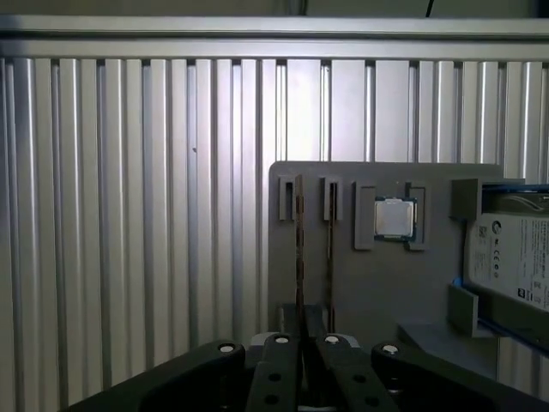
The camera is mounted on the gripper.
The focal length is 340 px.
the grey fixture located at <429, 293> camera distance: 296 millimeters
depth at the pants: can't see any pants
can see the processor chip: yes
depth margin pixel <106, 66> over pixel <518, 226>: 64 millimeters
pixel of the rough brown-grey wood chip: no rough brown-grey wood chip in view
